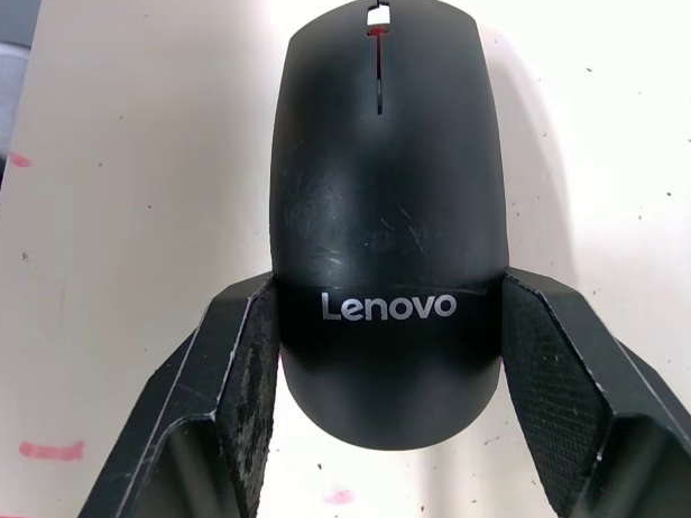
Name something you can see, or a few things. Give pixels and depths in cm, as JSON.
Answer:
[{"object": "glossy black oval mouse cover", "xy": [385, 202], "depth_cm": 8.6}]

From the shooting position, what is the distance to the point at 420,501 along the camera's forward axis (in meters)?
0.11

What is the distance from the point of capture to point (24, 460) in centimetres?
12.2

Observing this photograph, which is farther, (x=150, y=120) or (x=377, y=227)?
(x=150, y=120)

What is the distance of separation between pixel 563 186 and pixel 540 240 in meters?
0.02

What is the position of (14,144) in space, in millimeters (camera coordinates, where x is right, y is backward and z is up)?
(-106, -138, 37)

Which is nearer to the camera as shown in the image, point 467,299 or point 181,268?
point 467,299

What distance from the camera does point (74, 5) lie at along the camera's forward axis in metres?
0.14

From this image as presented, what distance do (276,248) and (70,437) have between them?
8.6 centimetres

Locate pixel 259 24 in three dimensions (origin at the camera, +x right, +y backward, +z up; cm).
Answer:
(-2.7, -13.9, 7.5)

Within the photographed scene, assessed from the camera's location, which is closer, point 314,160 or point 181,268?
point 314,160

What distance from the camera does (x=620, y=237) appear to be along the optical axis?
119mm

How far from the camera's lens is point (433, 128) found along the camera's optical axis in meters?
0.09

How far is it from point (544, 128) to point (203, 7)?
114mm

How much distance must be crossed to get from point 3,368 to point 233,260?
75mm

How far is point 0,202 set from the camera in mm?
135

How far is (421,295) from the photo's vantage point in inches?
3.27

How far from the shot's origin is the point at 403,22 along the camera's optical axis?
0.10 meters
